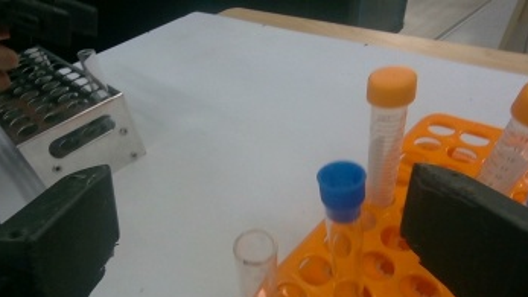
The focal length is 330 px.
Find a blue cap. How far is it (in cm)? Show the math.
Location: (341, 174)
Edges: (340, 162), (340, 221)
Apparent span = 221 - 162 = 59 px
True span ≈ 2.2 cm
Depth = focal length * true span / apparent span = 330 * 2.2 / 59 = 12.3 cm
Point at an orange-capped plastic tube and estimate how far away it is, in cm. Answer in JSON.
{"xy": [391, 90], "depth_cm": 14.5}
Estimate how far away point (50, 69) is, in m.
0.375
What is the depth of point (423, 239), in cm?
8.7
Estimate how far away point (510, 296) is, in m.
0.065
